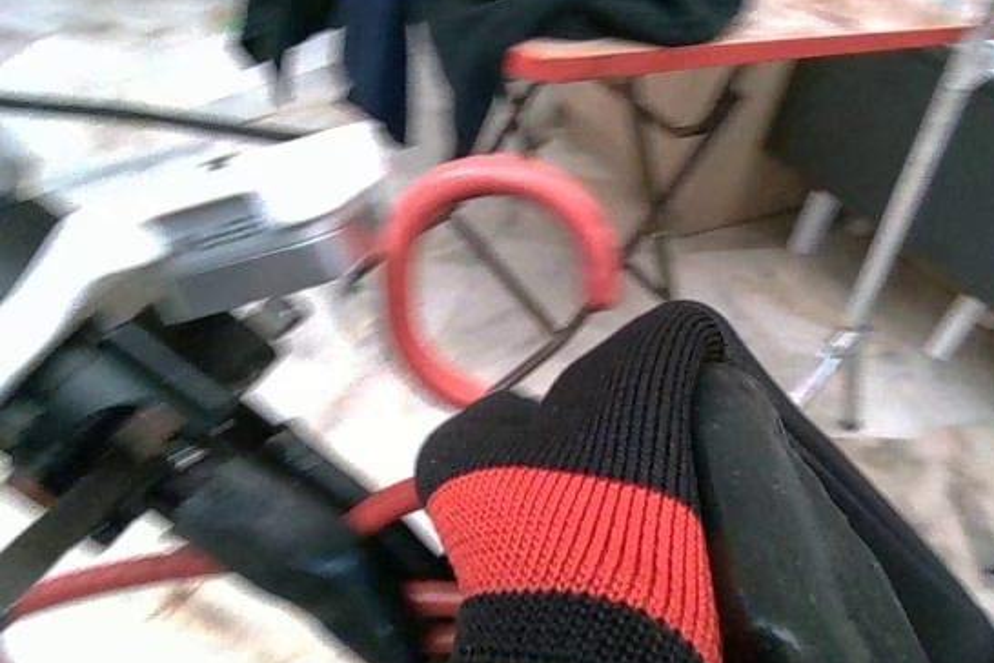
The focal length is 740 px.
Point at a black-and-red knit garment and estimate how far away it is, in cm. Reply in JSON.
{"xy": [559, 498], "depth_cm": 6.3}
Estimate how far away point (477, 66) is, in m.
0.567
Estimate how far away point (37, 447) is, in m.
0.156
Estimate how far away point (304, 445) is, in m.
0.197
